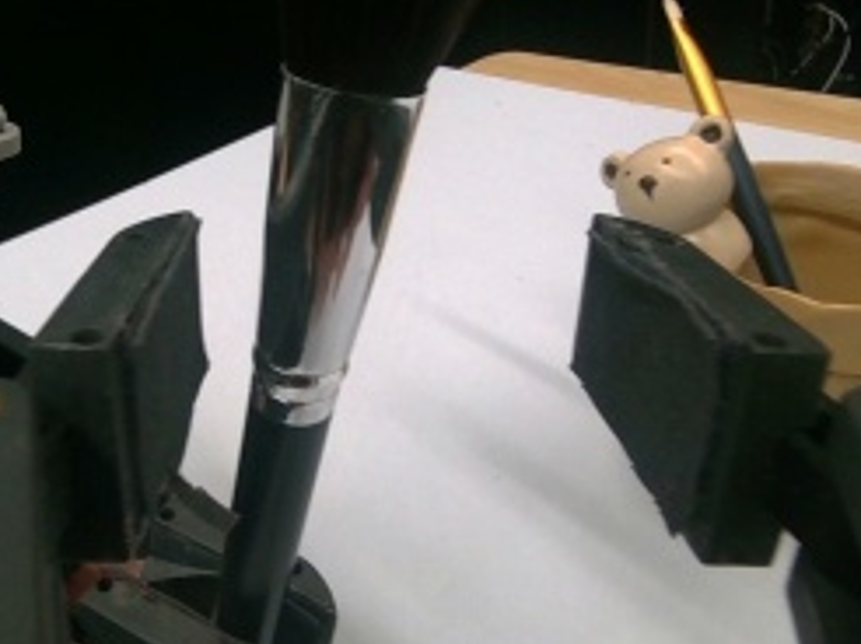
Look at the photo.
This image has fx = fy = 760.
i want the silver ferrule at (344, 131) where the makeup brush at (390, 1) is. how far left/right, up/down and forward/back in camera terms? Measure in mm.
right 4 mm, then up 9 mm, then back 10 mm
In terms of width, is the silver ferrule larger than 30 mm?
no
